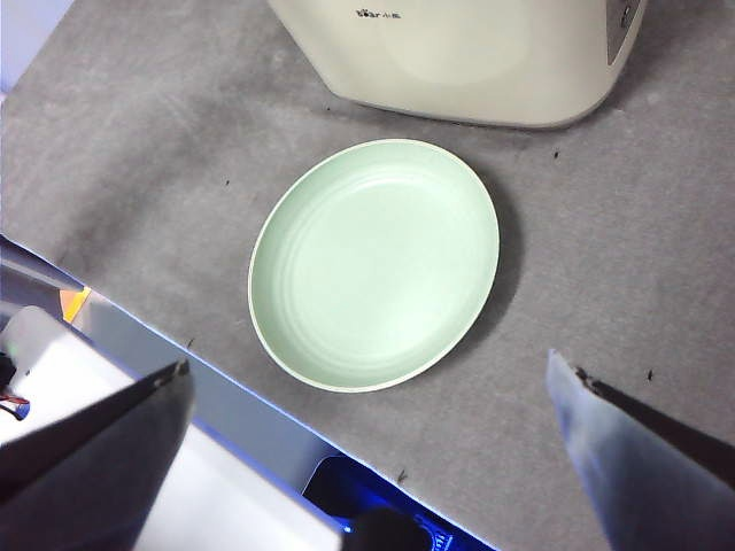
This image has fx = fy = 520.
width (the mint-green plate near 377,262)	19.7 cm.
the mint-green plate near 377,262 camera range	39.2 cm.
